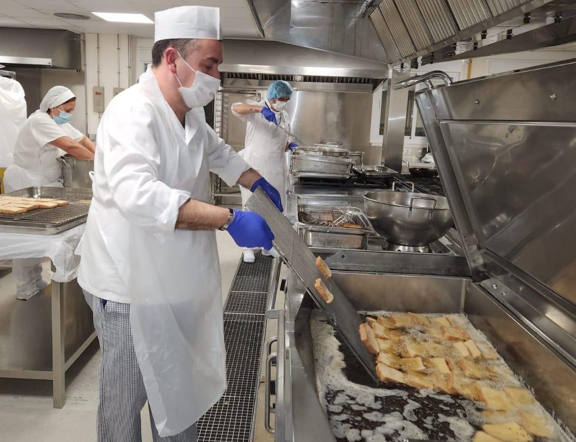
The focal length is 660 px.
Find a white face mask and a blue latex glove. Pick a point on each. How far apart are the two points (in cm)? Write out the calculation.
White face mask: at (198, 89), depth ≈ 233.9 cm
Blue latex glove: at (250, 230), depth ≈ 218.2 cm
Difference in the image plane ≈ 53.7 cm
Depth difference = 233.9 - 218.2 = 15.7 cm
Total distance = sqrt(difference in the image plane^2 + depth difference^2) = sqrt(53.7^2 + 15.7^2) = 55.9 cm
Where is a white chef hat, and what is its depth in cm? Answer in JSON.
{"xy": [188, 23], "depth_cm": 227.3}
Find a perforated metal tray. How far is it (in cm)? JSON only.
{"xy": [310, 276], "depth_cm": 220.0}
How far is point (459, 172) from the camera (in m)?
2.543
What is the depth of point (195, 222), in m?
2.133
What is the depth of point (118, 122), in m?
2.168
